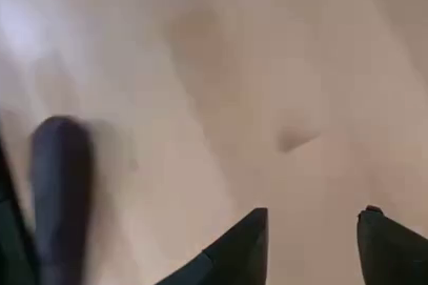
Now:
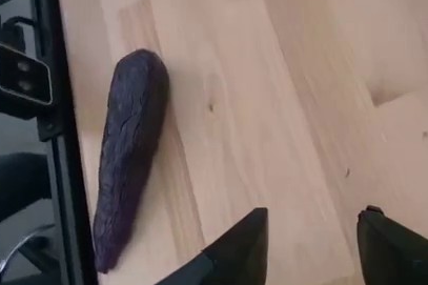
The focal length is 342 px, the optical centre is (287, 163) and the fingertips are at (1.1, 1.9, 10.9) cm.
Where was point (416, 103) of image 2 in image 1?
[321, 148]
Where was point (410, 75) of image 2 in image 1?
[313, 118]
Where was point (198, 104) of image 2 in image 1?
[121, 164]
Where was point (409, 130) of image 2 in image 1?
[315, 175]
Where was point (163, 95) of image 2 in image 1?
[87, 156]
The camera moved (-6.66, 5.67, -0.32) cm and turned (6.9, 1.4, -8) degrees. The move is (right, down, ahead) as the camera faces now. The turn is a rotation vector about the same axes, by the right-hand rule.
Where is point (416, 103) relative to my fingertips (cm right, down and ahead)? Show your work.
In image 1: (321, 148)
Lens distortion: small
With the camera's turn undone = (321, 148) rotated by (-6.9, -1.4, 8) degrees = (312, 193)
Shift in x = 312 - 416 = -104 px
Pixels from centre = 312 - 287 = 25 px
Depth = (focal length * move right - pixels from centre * move ahead) / shift = (342 * (-6.66) - 25 * (-0.32)) / (-104) = (-2277.72 - (-8)) / (-104) = -2269.72 / (-104) = 21.8 cm
Right of the camera = (x - centre x) * depth / focal length = (416 - 287) * 21.8 / 342 = 8.2 cm
Down from the camera = (y - centre y) * depth / focal length = (103 - 163) * 21.8 / 342 = -3.8 cm
From the fingertips = (right, down, depth) - fingertips = (8.2, -3.8, 21.8) - (1.1, 1.9, 10.9) = (7.1, -5.7, 10.9) cm
Between the fingers? no
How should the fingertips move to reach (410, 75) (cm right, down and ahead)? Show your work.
In image 1: (313, 118)
Lens distortion: small
With the camera's turn undone = (313, 118) rotated by (-6.9, -1.4, 8) degrees = (308, 163)
Shift in x = 308 - 410 = -102 px
Pixels from centre = 308 - 287 = 21 px
Depth = (focal length * move right - pixels from centre * move ahead) / shift = (342 * (-6.66) - 21 * (-0.32)) / (-102) = (-2277.72 - (-6.72)) / (-102) = -2271 / (-102) = 22.3 cm
Right of the camera = (x - centre x) * depth / focal length = (410 - 287) * 22.3 / 342 = 8.0 cm
Down from the camera = (y - centre y) * depth / focal length = (75 - 163) * 22.3 / 342 = -5.7 cm
From the fingertips = (right, down, depth) - fingertips = (8.0, -5.7, 22.3) - (1.1, 1.9, 10.9) = (6.9, -7.6, 11.4) cm
Between the fingers? no
